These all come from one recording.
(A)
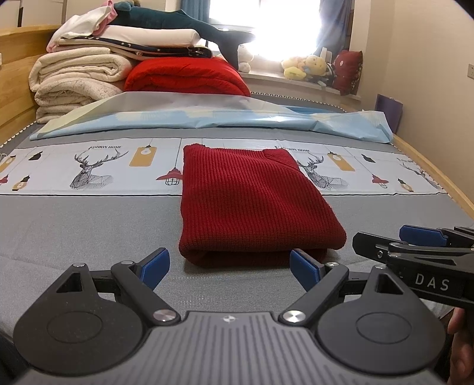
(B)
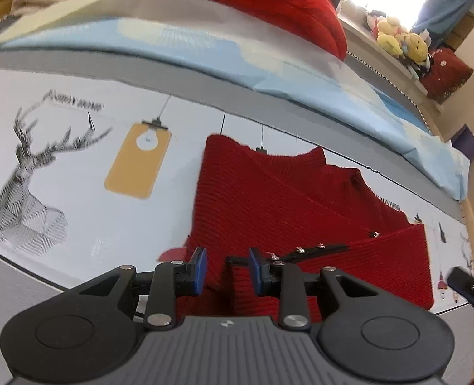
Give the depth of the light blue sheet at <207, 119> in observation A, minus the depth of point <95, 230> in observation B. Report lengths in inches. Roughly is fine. 24 inches
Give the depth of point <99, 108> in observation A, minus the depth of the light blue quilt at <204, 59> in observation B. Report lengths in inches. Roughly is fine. 13 inches
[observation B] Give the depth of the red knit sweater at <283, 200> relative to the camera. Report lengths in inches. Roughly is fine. about 12 inches
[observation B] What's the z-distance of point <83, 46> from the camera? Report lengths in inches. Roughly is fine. about 13 inches
